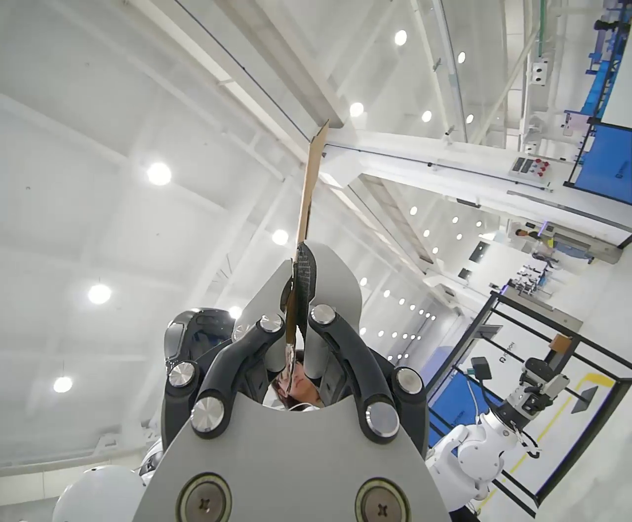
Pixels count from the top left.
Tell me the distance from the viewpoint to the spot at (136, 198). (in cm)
It's roughly 546.0 centimeters from the lens.

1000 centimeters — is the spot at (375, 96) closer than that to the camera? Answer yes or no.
Yes

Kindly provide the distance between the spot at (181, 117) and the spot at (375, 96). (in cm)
Estimated: 532.5 centimeters.

